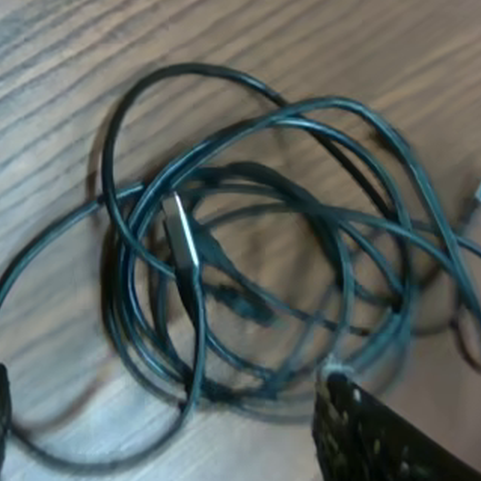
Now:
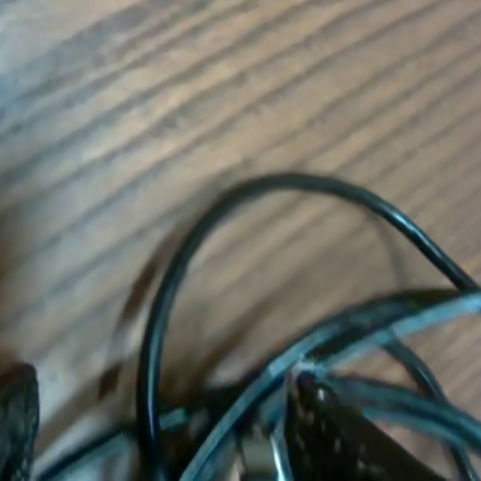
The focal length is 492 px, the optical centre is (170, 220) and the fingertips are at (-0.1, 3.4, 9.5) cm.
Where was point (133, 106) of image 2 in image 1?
[90, 25]
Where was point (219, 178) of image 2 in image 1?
[146, 67]
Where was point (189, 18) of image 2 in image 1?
out of view
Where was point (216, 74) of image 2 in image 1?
[139, 5]
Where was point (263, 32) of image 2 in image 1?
out of view
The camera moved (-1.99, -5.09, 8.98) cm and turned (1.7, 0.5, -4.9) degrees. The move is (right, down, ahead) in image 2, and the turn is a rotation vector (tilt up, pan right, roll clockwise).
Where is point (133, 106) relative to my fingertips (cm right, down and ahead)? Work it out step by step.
In image 1: (90, 25)
Lens distortion: small
With the camera's turn undone = (90, 25) rotated by (-1.7, -0.5, 4.9) degrees = (103, 35)
Shift in y = 35 - 106 = -71 px
Pixels from centre = 35 - 220 = -185 px
Depth = (focal length × move down - pixels from centre × move ahead) / shift = (492 × (-5.09) - (-185) × 8.98) / (-71) = (-2504.28 - (-1661.3)) / (-71) = -842.98 / (-71) = 11.9 cm
Right of the camera = (x - centre x) × depth / focal length = (133 - 170) × 11.9 / 492 = -0.9 cm
Down from the camera = (y - centre y) × depth / focal length = (106 - 220) × 11.9 / 492 = -2.8 cm
From the fingertips = (right, down, depth) - fingertips = (-0.9, -2.8, 11.9) - (-0.1, 3.4, 9.5) = (-0.8, -6.2, 2.4) cm
If I closed now, would that point be between the fingertips? no
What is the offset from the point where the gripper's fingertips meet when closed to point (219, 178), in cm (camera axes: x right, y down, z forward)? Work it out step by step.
In image 1: (146, 67)
Lens distortion: small
With the camera's turn undone = (146, 67) rotated by (-1.7, -0.5, 4.9) degrees = (154, 81)
Shift in y = 81 - 178 = -97 px
Pixels from centre = 81 - 220 = -139 px
Depth = (focal length × move down - pixels from centre × move ahead) / shift = (492 × (-5.09) - (-139) × 8.98) / (-97) = (-2504.28 - (-1248.22)) / (-97) = -1256.06 / (-97) = 12.9 cm
Right of the camera = (x - centre x) × depth / focal length = (219 - 170) × 12.9 / 492 = 1.3 cm
Down from the camera = (y - centre y) × depth / focal length = (178 - 220) × 12.9 / 492 = -1.1 cm
From the fingertips = (right, down, depth) - fingertips = (1.3, -1.1, 12.9) - (-0.1, 3.4, 9.5) = (1.4, -4.5, 3.4) cm
If I closed now, would that point be between the fingertips? no
